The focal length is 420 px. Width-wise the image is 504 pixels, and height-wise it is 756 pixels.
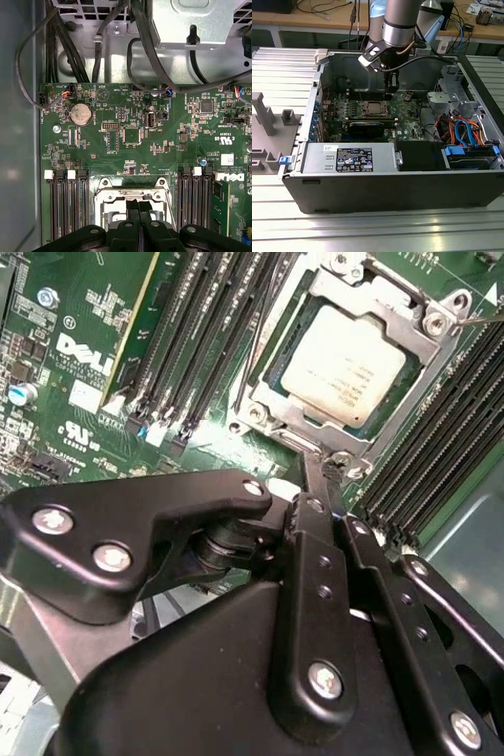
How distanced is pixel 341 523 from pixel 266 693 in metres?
0.07

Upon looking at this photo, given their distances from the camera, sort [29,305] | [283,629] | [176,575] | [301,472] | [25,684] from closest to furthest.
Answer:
[283,629]
[176,575]
[301,472]
[29,305]
[25,684]

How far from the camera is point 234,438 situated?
19.9 cm

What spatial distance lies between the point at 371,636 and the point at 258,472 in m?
0.13

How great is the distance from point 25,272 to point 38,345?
28 mm

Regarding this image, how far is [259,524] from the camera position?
113 millimetres

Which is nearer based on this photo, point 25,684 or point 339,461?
point 339,461

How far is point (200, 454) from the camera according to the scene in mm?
205

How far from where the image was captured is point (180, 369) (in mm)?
183

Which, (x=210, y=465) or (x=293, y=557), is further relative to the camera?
(x=210, y=465)

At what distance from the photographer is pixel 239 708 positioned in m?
0.06

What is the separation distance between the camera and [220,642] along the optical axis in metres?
0.07

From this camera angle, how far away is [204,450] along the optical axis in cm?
20.4

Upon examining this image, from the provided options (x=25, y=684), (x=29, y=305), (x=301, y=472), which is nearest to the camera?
(x=301, y=472)

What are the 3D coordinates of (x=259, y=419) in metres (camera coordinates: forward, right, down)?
(0.186, 0.004, -0.038)

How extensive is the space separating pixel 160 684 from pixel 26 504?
0.125 ft

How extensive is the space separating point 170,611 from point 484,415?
21.2 cm

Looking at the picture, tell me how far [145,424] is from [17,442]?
73mm

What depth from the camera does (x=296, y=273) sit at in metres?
0.16

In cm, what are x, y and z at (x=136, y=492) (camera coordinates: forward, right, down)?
(8.9, -2.4, -0.2)

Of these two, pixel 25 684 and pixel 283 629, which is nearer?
pixel 283 629

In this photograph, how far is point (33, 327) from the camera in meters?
0.18

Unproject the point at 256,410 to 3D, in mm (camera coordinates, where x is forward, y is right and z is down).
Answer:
(186, 2, -42)
